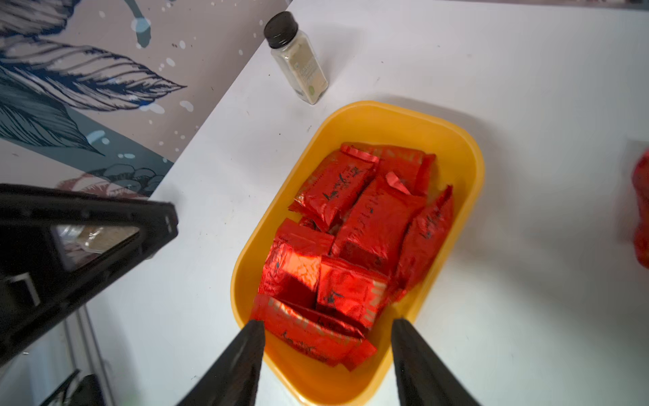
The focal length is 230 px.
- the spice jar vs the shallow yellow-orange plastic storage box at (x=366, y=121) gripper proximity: The shallow yellow-orange plastic storage box
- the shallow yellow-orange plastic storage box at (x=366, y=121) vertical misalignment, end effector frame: 49 mm up
